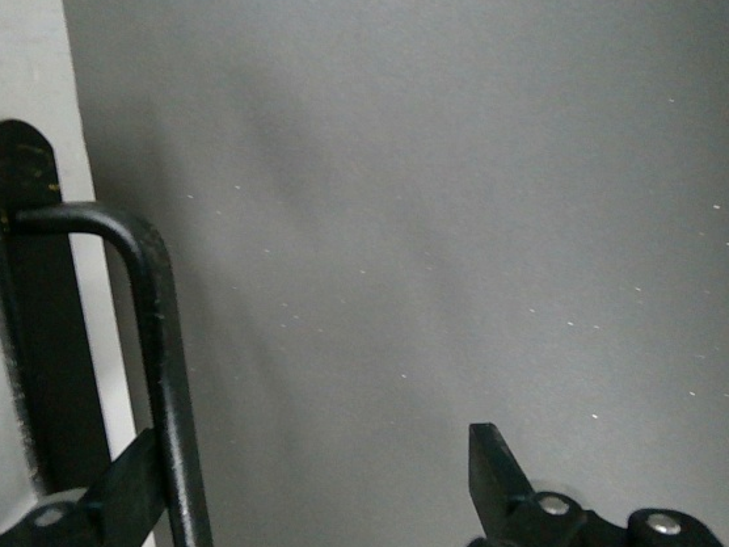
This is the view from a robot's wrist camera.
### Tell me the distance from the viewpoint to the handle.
12.7 cm.

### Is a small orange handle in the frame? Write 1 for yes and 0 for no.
0

